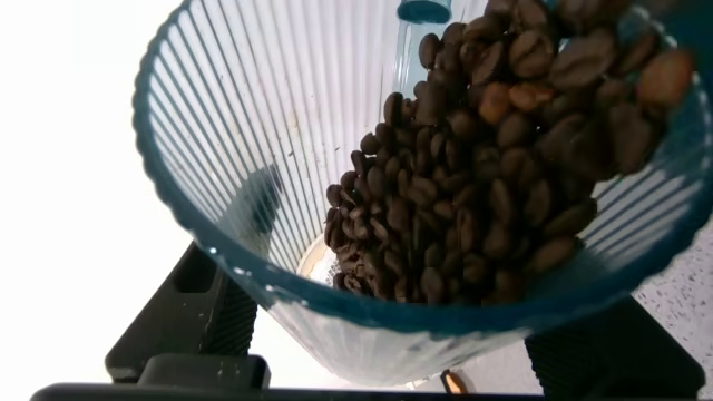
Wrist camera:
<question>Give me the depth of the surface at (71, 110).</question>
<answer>376 millimeters.</answer>
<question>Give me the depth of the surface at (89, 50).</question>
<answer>358 millimeters.</answer>
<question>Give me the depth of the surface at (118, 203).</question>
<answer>437 millimeters.</answer>
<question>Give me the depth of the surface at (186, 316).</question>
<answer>74 millimeters.</answer>
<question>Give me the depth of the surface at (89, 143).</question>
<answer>395 millimeters.</answer>
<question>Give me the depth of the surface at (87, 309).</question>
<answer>483 millimeters.</answer>
